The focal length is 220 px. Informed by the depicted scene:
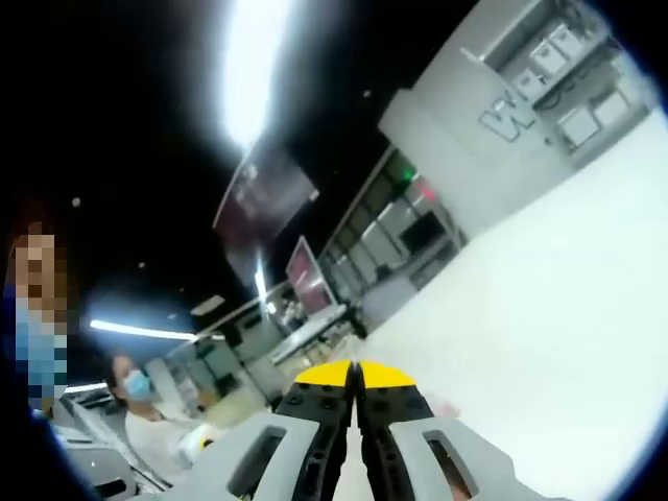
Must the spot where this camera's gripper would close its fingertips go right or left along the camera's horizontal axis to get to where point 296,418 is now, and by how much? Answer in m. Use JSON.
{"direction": "left", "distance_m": 0.029}

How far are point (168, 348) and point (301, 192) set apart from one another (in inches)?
224.51

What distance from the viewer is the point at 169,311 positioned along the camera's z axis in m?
3.31

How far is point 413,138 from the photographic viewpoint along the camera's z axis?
2.53m

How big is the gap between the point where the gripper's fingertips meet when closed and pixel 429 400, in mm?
174

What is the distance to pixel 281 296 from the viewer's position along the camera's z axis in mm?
4685

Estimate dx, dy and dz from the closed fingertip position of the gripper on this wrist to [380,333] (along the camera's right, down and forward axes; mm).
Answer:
(85, 171, 535)

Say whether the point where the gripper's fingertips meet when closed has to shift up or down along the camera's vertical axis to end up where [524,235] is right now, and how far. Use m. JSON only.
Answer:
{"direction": "up", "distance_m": 0.129}

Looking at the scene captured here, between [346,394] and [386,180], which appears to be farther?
[386,180]

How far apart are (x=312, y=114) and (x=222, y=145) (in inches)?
44.09

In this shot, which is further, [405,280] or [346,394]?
[405,280]

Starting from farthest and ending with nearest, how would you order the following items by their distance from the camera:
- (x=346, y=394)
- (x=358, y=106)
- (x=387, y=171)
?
1. (x=387, y=171)
2. (x=358, y=106)
3. (x=346, y=394)

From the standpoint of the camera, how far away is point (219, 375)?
153.82 inches

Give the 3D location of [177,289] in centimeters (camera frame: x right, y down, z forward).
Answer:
(-310.2, 52.2, 311.1)

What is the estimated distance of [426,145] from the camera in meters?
2.46

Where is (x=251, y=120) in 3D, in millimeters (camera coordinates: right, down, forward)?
(-824, -1175, 1452)

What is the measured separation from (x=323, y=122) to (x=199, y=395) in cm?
590.1

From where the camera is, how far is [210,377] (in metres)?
3.81

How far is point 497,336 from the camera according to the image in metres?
0.24

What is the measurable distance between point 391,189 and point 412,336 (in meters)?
3.63

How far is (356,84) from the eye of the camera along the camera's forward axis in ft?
6.80

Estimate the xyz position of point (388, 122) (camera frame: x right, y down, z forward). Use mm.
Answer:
(559, -1965, 2682)

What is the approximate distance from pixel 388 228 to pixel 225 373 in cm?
474.2

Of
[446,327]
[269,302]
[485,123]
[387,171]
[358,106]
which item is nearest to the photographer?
[446,327]

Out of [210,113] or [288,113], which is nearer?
[210,113]

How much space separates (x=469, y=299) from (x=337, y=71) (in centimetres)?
260.5

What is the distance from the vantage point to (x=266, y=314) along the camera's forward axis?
15.408 ft
